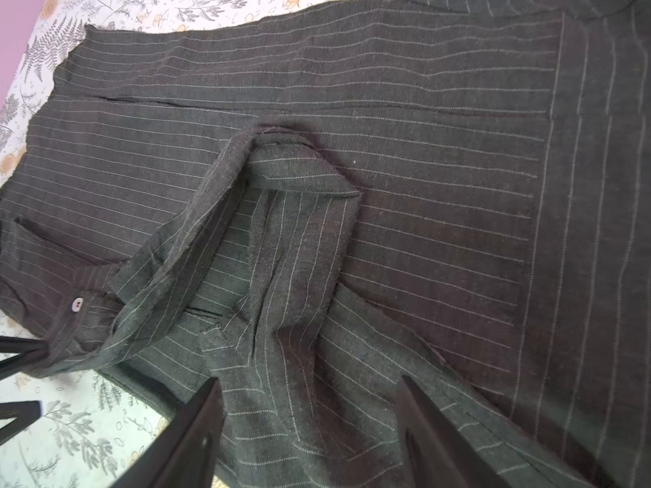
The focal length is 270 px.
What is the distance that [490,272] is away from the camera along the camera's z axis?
0.168m

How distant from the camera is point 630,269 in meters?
0.142

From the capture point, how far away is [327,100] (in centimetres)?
21.9

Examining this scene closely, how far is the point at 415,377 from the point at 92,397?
10.88 inches

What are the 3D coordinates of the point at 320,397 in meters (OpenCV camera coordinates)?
(-0.004, 0.088, 0.170)

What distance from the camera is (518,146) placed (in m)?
0.175

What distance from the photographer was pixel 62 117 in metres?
0.315

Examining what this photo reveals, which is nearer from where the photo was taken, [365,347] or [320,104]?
[365,347]

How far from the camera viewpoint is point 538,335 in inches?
6.08

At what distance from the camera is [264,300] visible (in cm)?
18.1

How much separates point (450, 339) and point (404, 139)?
0.415 feet

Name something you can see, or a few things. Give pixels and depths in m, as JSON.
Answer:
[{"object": "crumpled sleeve", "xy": [261, 236], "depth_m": 0.209}]

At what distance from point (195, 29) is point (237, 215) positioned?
0.216 meters

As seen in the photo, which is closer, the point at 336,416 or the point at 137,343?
the point at 336,416

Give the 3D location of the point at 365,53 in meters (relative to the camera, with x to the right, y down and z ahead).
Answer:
(0.031, -0.139, 0.212)

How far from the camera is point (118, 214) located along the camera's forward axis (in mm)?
264

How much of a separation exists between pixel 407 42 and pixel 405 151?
80 millimetres

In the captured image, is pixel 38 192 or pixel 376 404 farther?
pixel 38 192
